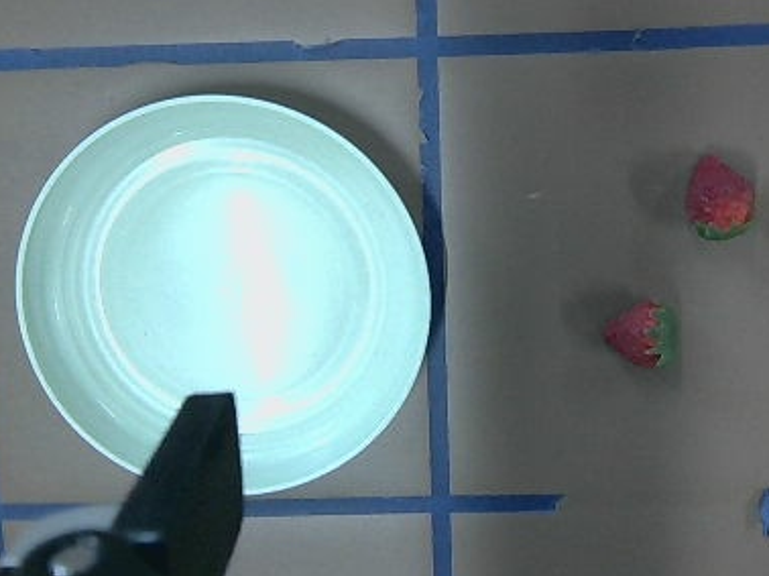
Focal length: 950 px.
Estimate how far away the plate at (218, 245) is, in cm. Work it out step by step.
Actual size: about 19.7 cm
Edge pixels: (19, 251), (426, 330)
Size in pixels = sqrt((426 - 19)^2 + (330 - 251)^2) = 415 px
Depth = focal length * actual size / size in pixels = 950 * 19.7 / 415 = 45.1 cm
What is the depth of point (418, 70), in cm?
44.9
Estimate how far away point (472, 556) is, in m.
0.500
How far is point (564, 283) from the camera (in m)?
0.470
